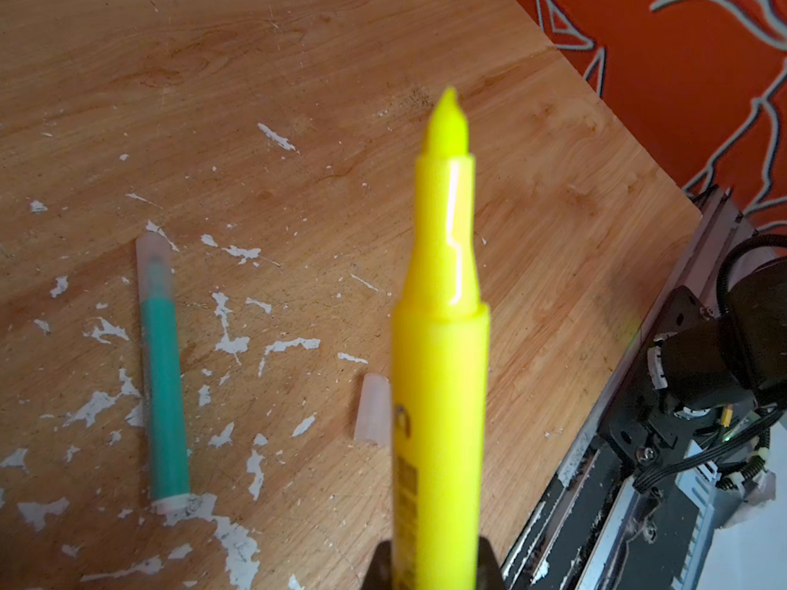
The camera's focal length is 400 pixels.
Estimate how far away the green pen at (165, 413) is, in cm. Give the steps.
Actual span ~ 13.4 cm
Opposite edges: (154, 233), (171, 512)
Span in pixels = sqrt((171 - 154)**2 + (512 - 233)**2) = 280 px
Depth = focal length * actual span / span in pixels = 400 * 13.4 / 280 = 19.1 cm
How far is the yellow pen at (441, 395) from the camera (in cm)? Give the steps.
Actual span ~ 1.4 cm
Opposite edges: (391, 393), (485, 398)
Span in pixels = sqrt((485 - 391)**2 + (398 - 393)**2) = 94 px
Depth = focal length * actual span / span in pixels = 400 * 1.4 / 94 = 6.0 cm
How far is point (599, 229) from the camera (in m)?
0.388
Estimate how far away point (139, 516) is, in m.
0.184
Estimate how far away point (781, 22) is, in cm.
41.6
